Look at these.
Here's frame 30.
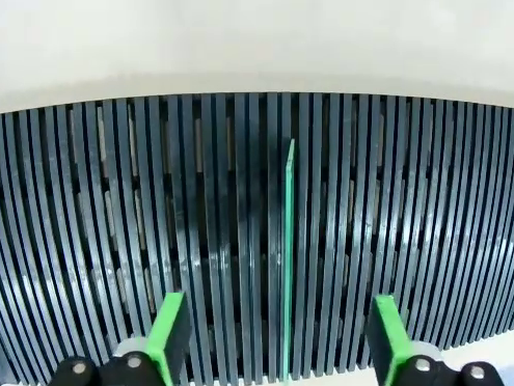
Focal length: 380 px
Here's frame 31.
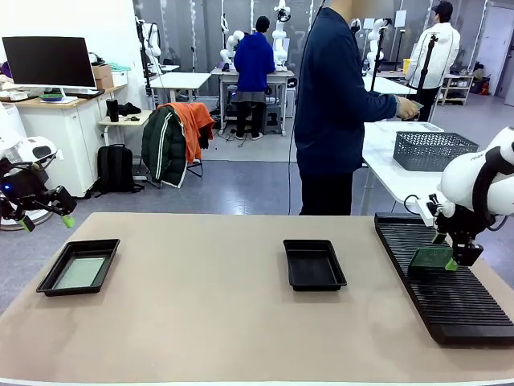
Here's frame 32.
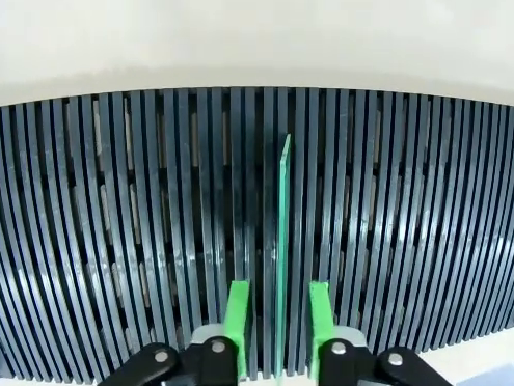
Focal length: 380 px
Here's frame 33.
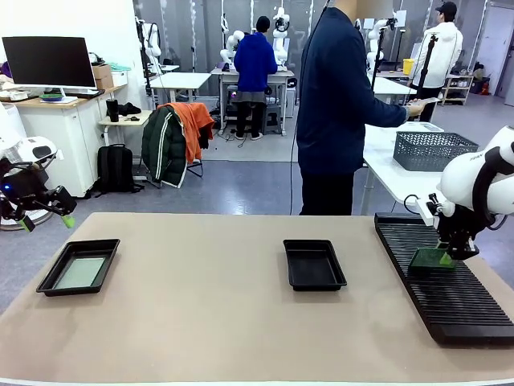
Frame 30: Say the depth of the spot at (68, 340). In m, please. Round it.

About 0.19m

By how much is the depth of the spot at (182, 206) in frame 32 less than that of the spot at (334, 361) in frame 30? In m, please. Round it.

0.04m

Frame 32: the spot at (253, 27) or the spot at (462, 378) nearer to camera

The spot at (253, 27)

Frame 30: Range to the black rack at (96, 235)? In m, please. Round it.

About 0.18m

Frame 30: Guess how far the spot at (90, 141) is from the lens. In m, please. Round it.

About 0.17m

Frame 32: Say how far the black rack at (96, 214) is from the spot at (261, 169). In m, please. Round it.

About 0.09m

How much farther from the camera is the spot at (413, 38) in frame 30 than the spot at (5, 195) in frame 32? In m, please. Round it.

0.03m

